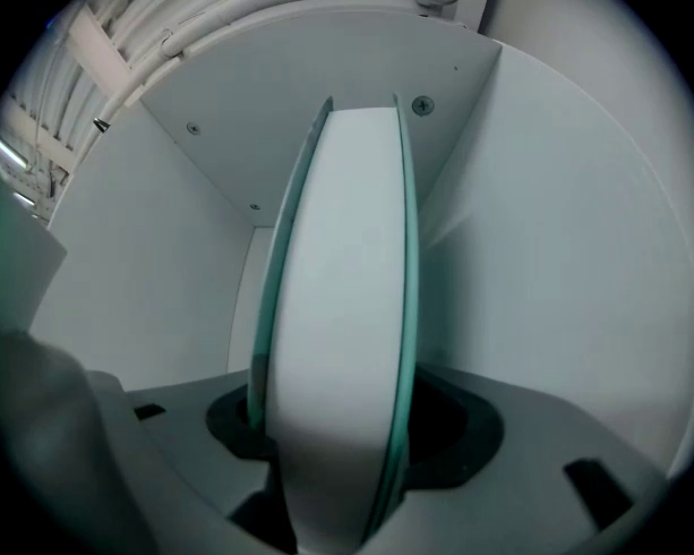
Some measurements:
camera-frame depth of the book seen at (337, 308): 6.1 cm
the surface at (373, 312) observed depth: 6.0 cm
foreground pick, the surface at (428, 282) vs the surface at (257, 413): The surface at (257, 413)
